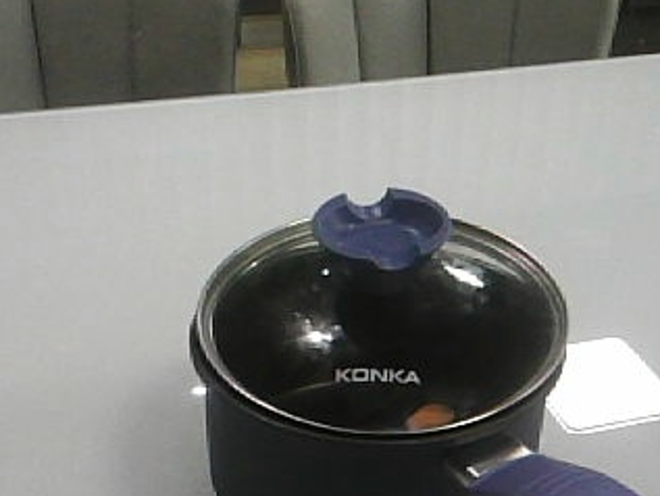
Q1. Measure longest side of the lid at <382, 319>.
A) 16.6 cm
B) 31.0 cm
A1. A) 16.6 cm

